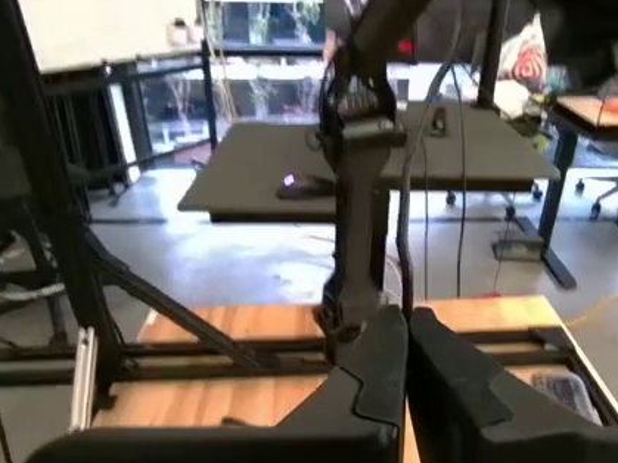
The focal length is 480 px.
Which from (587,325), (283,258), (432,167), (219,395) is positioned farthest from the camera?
(283,258)

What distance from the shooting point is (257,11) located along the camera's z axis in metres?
3.030

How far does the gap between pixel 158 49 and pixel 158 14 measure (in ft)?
0.597

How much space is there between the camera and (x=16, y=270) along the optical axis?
220.6 cm

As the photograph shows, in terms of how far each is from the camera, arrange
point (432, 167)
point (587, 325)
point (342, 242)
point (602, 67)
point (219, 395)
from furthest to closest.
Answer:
point (587, 325) > point (432, 167) > point (219, 395) > point (342, 242) > point (602, 67)

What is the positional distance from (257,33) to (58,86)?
47.75 inches

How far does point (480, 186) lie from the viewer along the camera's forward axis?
92.8cm

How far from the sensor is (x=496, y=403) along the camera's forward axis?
0.060 m

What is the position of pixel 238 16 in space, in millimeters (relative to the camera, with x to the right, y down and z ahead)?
(-427, -1328, 3046)

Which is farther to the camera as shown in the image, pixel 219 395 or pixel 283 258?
pixel 283 258

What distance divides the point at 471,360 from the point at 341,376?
2.1cm

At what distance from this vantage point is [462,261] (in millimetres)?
2484

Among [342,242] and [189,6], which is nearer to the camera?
[342,242]

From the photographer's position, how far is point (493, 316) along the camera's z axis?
2.754ft

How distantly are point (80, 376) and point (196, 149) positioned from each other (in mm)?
2841

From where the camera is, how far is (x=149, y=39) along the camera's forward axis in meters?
2.735

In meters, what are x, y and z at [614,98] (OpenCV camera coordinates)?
(1.398, -0.613, 2.050)

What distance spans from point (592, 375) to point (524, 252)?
196.3 centimetres

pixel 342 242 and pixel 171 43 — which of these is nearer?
pixel 342 242

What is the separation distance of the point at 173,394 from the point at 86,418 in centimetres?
11.6

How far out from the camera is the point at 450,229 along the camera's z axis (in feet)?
9.175

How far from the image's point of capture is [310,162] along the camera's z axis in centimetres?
117.0

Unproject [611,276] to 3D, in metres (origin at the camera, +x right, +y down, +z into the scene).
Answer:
(1.571, 0.233, 2.307)
